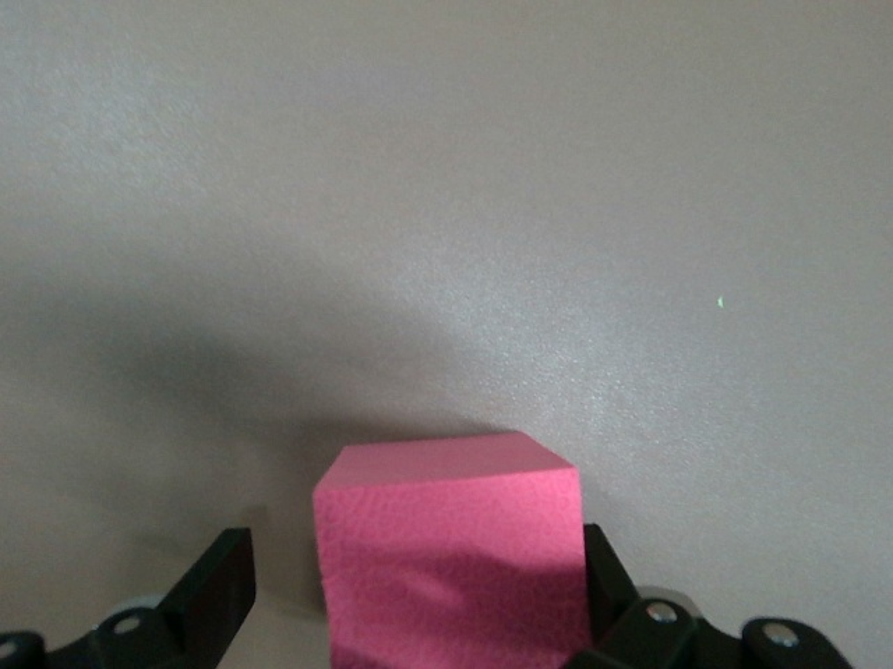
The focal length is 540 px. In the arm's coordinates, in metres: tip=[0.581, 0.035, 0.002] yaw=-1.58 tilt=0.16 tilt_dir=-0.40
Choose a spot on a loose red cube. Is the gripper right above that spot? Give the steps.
Loose red cube: pixel (447, 537)
Spot straight below the gripper: (414, 533)
Error right in the picture ≈ 0.008 m
Error up in the picture ≈ 0.014 m
Picture right, in the arm's axes = (cos(yaw), sin(yaw)) = (cos(-1.58), sin(-1.58)) = (-0.009, -1.000)
Picture up, in the arm's axes = (-sin(yaw), cos(yaw)) = (1.000, -0.009)
Move = error right × picture right + error up × picture up = 0.008 × (-0.009, -1.000) + 0.014 × (1.000, -0.009) = (0.014, -0.008) m
Target = tip + move = (0.581, 0.035) + (0.014, -0.008) = (0.595, 0.027) m
Distance to move = √(0.014² + (-0.008)²) = 0.016 m
Lined up (within 0.02 m)? 0.016 < 0.02, so yes
